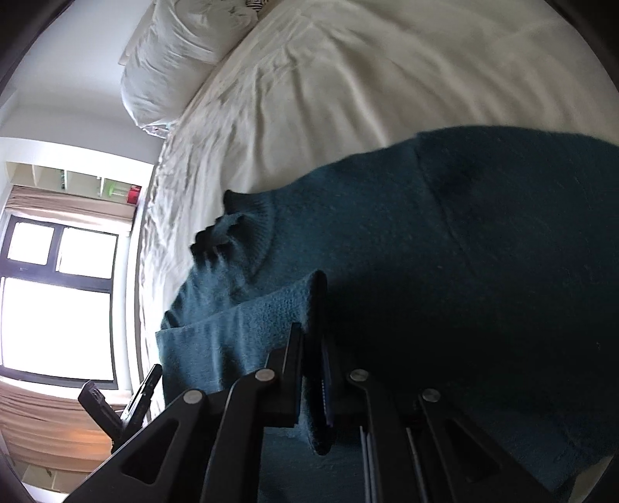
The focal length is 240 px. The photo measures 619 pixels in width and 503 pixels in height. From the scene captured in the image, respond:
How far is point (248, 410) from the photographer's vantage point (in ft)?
0.200

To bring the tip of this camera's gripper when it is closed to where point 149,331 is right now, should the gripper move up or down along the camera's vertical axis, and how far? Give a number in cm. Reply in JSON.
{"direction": "down", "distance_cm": 12.5}

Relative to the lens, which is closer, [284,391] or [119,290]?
[284,391]

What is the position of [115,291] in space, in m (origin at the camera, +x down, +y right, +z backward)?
(0.225, -1.809, -1.645)

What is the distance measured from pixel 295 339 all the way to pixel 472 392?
0.276 feet

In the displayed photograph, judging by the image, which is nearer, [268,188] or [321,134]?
[321,134]

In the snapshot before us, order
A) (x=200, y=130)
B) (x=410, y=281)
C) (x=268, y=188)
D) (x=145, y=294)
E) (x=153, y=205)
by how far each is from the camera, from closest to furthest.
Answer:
(x=410, y=281)
(x=268, y=188)
(x=200, y=130)
(x=145, y=294)
(x=153, y=205)

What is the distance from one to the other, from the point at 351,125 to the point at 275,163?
0.080 m

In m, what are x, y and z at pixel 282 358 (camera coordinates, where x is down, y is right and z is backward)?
(0.038, -0.012, -0.094)

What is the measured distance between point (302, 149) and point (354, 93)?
0.064 m

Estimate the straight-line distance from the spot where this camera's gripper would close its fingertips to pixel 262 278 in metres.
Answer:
0.067

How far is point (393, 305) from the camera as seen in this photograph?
4.07 inches

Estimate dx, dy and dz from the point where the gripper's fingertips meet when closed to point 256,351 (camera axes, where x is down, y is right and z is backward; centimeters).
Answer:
(2.4, -4.0, -3.1)

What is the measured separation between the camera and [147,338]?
1.692 feet

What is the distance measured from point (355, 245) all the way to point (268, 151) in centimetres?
14.7

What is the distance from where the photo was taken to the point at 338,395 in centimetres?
7.2

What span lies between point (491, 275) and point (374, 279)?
0.056 metres

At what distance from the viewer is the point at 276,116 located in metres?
0.213

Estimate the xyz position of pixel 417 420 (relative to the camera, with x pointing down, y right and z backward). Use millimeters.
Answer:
(52, 36, -62)

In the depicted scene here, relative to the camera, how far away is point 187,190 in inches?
15.38

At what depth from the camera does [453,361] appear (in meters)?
0.081

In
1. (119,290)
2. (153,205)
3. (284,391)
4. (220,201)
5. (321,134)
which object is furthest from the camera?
(119,290)

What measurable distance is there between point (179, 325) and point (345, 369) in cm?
28.3

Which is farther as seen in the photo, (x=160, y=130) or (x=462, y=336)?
(x=160, y=130)

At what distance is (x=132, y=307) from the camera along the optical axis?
1.230 meters

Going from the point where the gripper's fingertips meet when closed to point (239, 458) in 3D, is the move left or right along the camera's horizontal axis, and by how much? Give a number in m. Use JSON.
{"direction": "left", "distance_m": 0.019}

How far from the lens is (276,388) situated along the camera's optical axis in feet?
0.249
